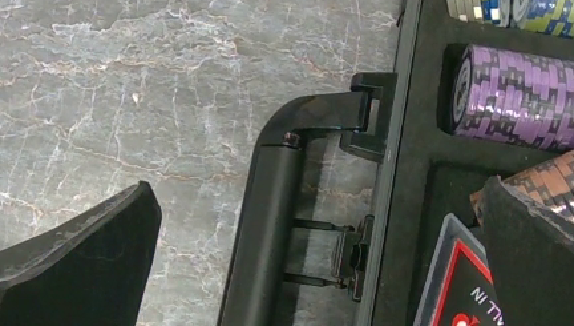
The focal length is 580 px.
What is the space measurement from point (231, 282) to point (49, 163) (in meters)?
0.111

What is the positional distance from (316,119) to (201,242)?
0.270ft

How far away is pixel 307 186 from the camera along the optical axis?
11.05 inches

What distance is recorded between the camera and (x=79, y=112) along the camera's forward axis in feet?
0.965

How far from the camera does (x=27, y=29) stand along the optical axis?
0.995 ft

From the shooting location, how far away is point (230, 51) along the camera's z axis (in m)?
0.297

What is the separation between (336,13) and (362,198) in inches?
3.88

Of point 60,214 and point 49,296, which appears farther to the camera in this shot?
point 60,214

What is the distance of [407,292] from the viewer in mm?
222

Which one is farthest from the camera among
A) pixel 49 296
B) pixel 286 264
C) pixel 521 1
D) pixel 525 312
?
pixel 286 264

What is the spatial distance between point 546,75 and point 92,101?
8.43 inches

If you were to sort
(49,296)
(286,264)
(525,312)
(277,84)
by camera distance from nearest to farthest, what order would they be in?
(49,296), (525,312), (286,264), (277,84)

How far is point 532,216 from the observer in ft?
0.370

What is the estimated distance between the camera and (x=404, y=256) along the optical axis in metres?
0.224

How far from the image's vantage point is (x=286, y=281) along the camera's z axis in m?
0.263

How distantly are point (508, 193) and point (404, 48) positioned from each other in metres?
0.126

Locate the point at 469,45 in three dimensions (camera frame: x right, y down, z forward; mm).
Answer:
(76, -49, 233)

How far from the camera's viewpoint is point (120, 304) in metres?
0.126

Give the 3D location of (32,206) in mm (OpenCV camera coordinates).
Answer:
(-122, 21, 286)

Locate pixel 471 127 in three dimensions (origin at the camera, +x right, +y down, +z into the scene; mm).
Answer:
(75, -15, 227)

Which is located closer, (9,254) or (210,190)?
(9,254)

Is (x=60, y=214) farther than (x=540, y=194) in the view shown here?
Yes

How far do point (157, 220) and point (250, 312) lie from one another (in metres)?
0.109
